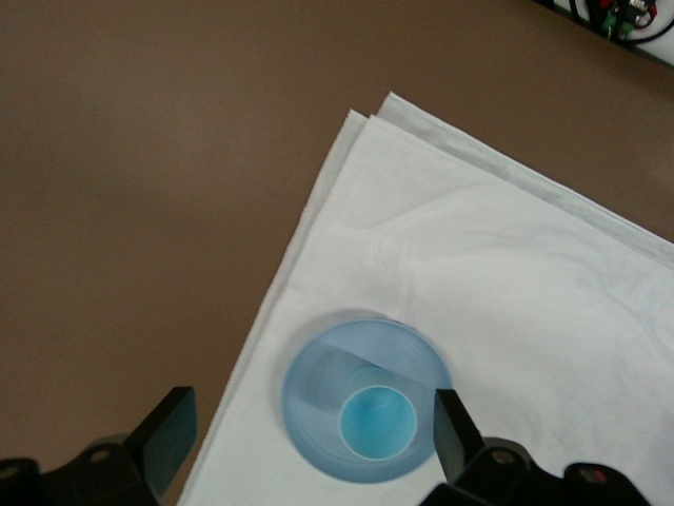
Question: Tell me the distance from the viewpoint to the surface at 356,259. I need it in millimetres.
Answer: approximately 465mm

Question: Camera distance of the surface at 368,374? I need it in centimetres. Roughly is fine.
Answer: approximately 48cm

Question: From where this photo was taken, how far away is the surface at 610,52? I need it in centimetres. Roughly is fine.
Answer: approximately 44cm

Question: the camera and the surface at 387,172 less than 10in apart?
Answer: no

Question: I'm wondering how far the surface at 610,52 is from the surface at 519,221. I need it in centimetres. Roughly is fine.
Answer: approximately 21cm

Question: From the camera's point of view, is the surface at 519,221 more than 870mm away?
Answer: no

